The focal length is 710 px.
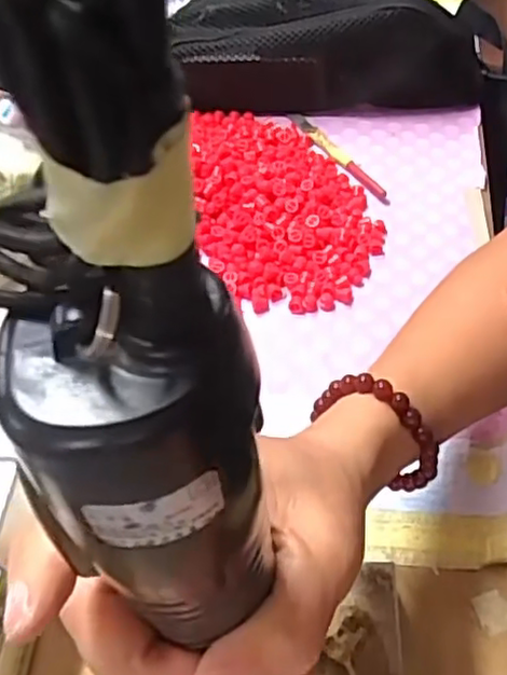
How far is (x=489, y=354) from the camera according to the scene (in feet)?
0.993

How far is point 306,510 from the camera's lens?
212mm

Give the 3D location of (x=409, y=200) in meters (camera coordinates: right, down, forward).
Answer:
(0.115, -0.101, 0.504)

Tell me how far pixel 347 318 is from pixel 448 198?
134 millimetres

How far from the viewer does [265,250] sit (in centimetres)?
47.1

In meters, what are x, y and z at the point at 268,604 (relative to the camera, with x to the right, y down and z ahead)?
(0.005, 0.065, 0.189)

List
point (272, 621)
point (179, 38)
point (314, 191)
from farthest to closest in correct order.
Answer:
point (179, 38) → point (314, 191) → point (272, 621)

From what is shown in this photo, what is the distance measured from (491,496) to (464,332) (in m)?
0.114

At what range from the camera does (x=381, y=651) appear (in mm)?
319

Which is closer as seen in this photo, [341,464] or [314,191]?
[341,464]

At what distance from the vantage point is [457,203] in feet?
1.628

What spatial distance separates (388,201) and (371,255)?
57 millimetres

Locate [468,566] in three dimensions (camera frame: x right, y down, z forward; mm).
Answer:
(107, 111, 357)

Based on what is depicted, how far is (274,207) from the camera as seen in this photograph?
0.482 meters

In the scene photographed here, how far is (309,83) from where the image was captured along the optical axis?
54.8cm

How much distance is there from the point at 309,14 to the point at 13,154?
0.249 meters

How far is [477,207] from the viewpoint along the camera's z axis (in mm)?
491

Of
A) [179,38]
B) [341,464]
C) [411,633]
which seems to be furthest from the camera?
[179,38]

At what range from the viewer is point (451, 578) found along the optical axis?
35.5cm

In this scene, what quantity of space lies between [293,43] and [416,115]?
120mm

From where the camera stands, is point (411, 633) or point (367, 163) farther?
point (367, 163)
